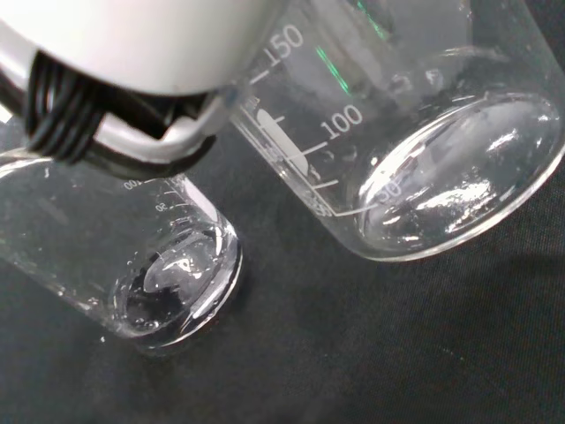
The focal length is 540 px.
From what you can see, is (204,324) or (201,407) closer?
(201,407)

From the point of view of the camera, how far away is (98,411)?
0.207 meters

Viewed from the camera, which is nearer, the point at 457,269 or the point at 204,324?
the point at 457,269

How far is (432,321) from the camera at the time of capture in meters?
0.160

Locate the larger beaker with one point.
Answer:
(424, 150)

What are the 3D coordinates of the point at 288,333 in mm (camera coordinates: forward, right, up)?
(185, 1, -41)

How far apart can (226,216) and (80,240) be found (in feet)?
0.262

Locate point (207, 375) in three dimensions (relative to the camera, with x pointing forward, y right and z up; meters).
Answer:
(0.191, -0.027, -0.058)

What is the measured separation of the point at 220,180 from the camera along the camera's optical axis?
0.269 meters

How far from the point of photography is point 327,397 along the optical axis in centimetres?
16.2

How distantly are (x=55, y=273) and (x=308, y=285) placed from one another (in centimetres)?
8.6

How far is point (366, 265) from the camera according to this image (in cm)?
18.7

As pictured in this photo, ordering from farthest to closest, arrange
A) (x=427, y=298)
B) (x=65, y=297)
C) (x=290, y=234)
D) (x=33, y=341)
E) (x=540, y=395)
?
1. (x=33, y=341)
2. (x=290, y=234)
3. (x=65, y=297)
4. (x=427, y=298)
5. (x=540, y=395)

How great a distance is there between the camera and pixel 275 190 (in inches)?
9.49

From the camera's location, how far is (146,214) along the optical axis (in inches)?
7.23

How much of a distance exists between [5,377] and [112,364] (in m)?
0.069

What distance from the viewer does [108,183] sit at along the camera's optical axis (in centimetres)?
17.0
